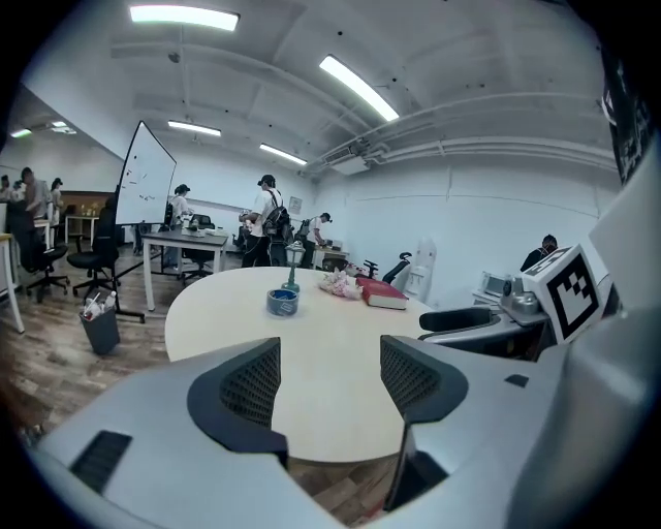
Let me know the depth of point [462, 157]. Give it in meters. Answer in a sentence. I'd say 2.01 m.
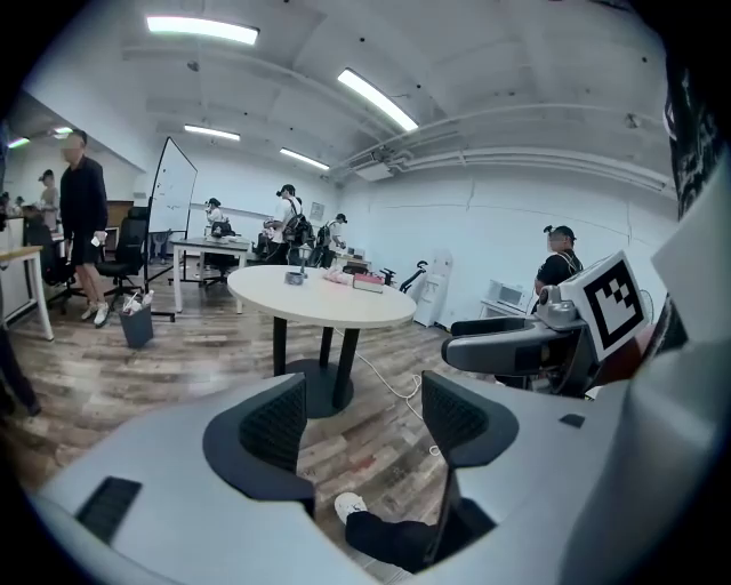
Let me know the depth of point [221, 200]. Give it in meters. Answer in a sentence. I'd say 3.48 m.
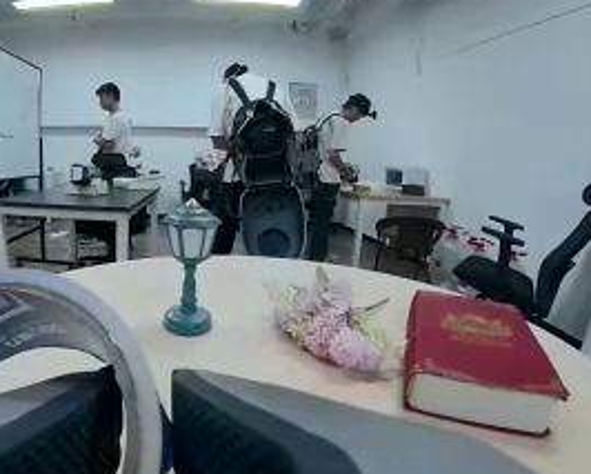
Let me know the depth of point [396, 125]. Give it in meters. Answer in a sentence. I'd say 4.40 m.
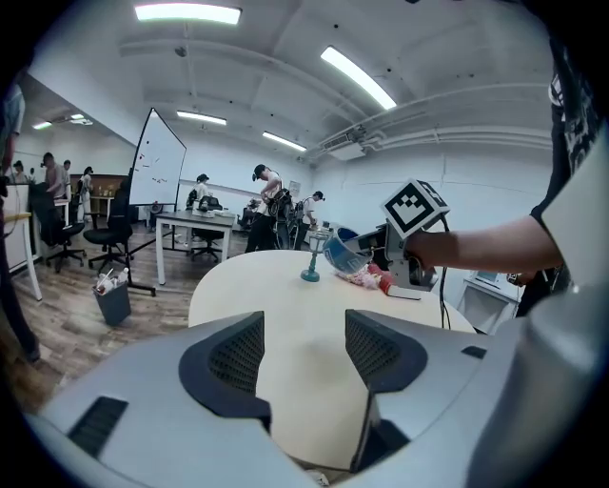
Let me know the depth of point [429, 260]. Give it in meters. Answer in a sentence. I'd say 0.18 m.
